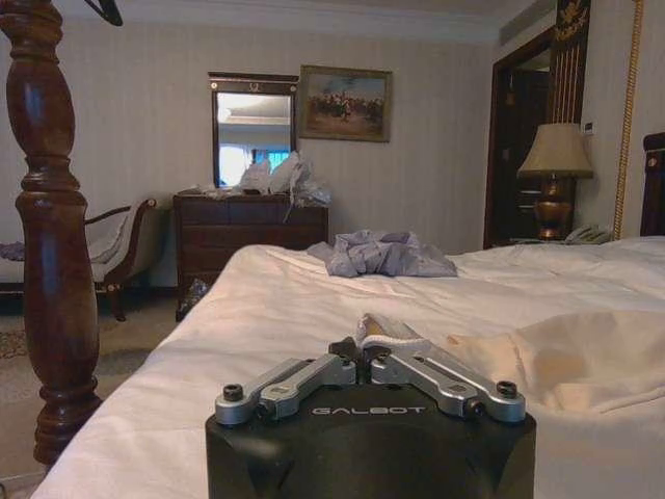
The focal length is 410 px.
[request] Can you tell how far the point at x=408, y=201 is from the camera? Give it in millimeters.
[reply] 3622 mm
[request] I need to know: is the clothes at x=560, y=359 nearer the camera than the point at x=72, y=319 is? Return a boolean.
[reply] true
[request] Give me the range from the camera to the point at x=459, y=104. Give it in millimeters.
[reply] 3588 mm
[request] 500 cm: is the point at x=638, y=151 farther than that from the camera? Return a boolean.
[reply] false
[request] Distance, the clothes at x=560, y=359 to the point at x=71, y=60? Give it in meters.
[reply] 3.879 m
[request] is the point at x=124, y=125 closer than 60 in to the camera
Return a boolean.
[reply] false
